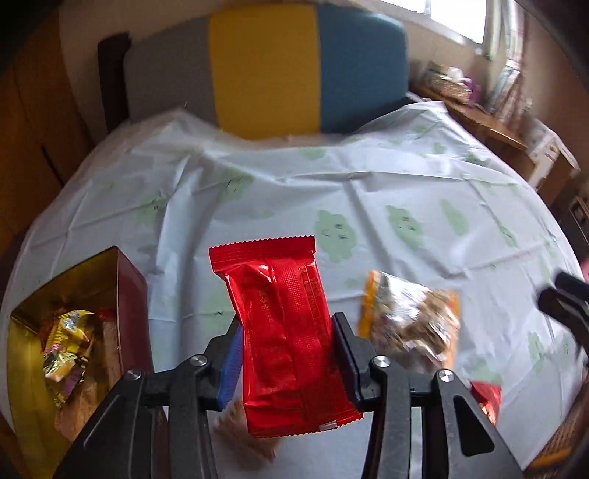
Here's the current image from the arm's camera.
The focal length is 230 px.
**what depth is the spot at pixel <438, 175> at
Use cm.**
The camera is 30.4 centimeters from the spot at pixel <438, 175>.

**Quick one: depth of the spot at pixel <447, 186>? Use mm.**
The spot at pixel <447, 186> sits about 290 millimeters away.

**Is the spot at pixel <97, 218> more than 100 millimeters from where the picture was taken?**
yep

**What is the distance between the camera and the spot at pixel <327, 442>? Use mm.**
Close to 121 millimeters.

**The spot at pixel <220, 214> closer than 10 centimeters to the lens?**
nope

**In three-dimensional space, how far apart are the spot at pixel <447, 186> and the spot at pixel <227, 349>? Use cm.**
Roughly 38.1 centimeters in a straight line.

